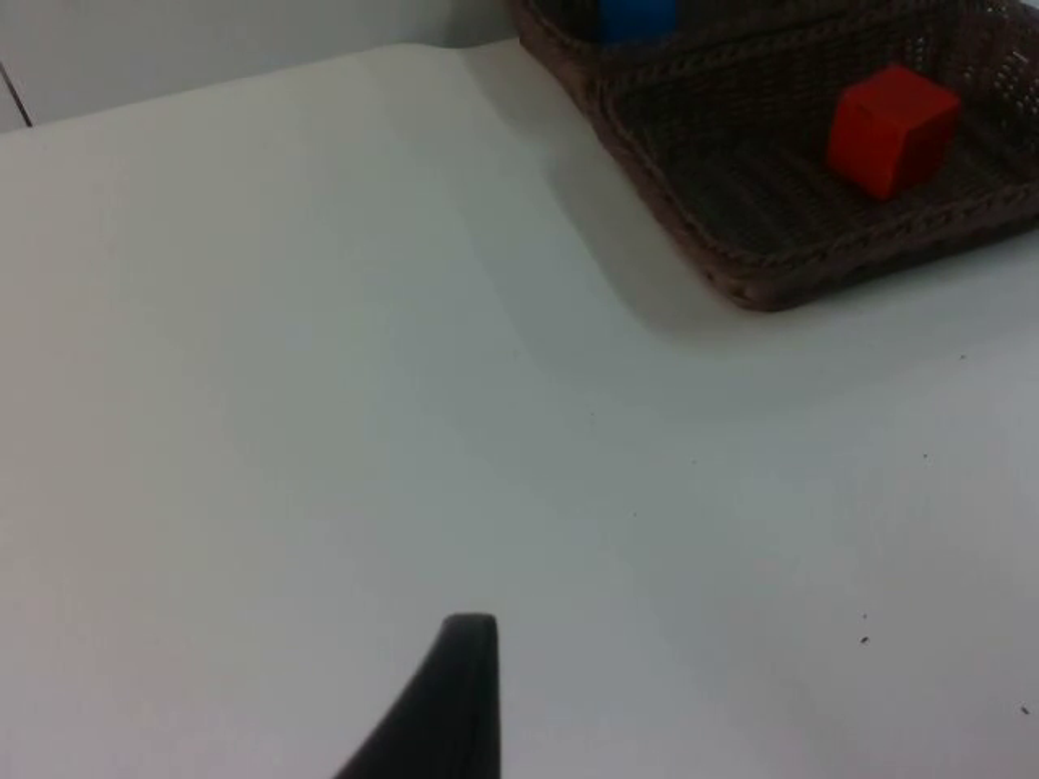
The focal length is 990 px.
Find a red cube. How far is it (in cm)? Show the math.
Pixel: (888, 130)
Endpoints: (837, 106), (943, 159)
Size in the image = √((943 − 837)² + (159 − 106)²) = 119 px
True size ≈ 7.0 cm
Distance from the camera = focal length × true size / size in the image = 990 × 7.0 / 119 = 58.2 cm
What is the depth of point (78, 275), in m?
0.597
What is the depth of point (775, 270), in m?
0.483
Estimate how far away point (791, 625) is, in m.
0.430
